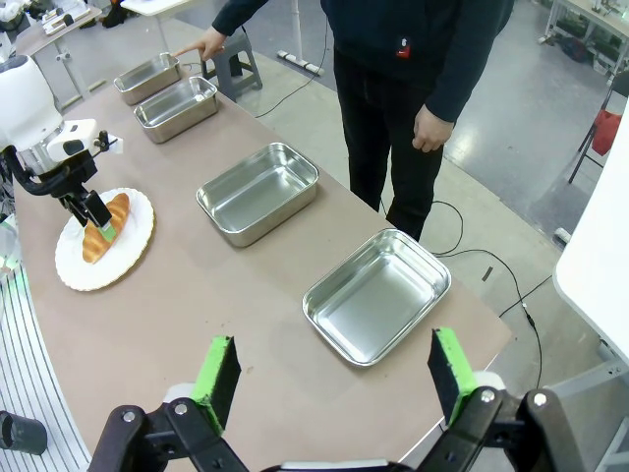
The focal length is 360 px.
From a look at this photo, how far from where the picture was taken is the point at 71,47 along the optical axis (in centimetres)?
356.5

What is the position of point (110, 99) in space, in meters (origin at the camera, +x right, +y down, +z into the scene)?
(-0.602, -0.421, 0.867)

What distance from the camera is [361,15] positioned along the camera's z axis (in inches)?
24.61

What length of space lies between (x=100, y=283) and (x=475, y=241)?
154.0 cm

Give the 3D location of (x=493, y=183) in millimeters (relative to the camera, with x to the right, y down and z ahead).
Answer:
(981, -327, 1768)

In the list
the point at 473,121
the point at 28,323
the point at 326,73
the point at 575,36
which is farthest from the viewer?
the point at 575,36

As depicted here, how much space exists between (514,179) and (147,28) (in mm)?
4190

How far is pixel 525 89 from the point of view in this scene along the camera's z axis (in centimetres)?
227.2

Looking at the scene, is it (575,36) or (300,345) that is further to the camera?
(575,36)

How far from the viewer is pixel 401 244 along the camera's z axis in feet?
1.643

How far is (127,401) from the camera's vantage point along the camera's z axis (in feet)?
1.409

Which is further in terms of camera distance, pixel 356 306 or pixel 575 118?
pixel 575 118

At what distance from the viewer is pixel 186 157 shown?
2.271 feet

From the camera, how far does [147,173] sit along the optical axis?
676 mm

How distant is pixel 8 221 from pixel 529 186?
2.337 m

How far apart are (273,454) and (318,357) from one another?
5.70 inches

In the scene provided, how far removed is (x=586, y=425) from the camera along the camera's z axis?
40.35 inches

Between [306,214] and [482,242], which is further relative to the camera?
[482,242]

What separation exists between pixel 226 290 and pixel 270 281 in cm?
6.9

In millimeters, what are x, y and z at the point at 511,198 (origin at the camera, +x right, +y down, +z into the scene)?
(1057, -241, 1706)

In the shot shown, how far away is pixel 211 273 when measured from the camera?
0.539 m

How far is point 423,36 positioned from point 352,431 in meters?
0.693

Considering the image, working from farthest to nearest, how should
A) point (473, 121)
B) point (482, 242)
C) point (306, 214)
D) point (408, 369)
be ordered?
point (473, 121) > point (482, 242) > point (306, 214) > point (408, 369)
